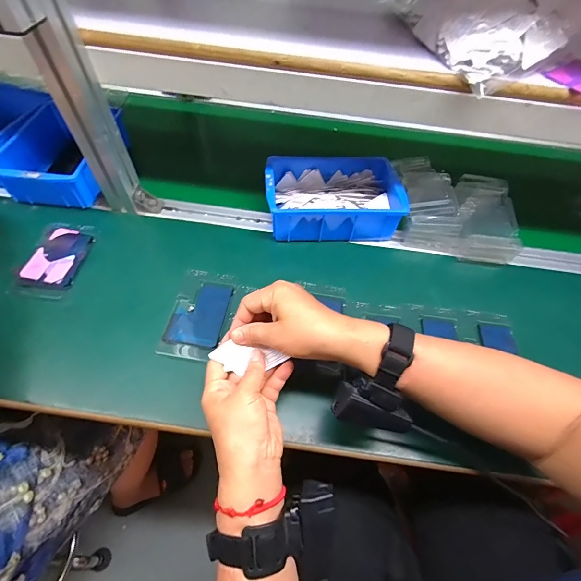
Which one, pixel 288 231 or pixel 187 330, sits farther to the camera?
pixel 288 231

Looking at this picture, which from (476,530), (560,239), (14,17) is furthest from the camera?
(560,239)

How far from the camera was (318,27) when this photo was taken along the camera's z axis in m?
0.461

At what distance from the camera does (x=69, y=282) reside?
0.449 meters

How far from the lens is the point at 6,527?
17.83 inches

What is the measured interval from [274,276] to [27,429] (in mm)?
448

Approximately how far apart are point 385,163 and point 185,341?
403mm

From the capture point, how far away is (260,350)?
353 mm

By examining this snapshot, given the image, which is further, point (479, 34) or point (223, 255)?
point (223, 255)

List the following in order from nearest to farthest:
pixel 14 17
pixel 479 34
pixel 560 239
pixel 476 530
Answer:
pixel 14 17 → pixel 479 34 → pixel 476 530 → pixel 560 239

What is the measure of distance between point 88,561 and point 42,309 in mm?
741

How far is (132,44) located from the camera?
373 mm

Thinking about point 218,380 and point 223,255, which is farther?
point 223,255

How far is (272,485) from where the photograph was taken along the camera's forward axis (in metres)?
0.290

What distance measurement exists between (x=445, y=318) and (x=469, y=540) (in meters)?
0.312

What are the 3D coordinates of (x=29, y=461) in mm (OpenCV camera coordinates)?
(-379, 248, 494)

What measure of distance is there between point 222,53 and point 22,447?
1.943 feet

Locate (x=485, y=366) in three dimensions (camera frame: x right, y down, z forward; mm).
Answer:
(174, 68, 305)

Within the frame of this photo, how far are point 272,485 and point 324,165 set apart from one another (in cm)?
46.5

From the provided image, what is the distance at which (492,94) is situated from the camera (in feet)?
1.216

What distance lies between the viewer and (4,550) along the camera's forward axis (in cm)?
44.4

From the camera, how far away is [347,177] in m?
0.553

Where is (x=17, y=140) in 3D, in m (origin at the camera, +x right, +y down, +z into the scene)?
(-0.417, -0.228, 0.519)
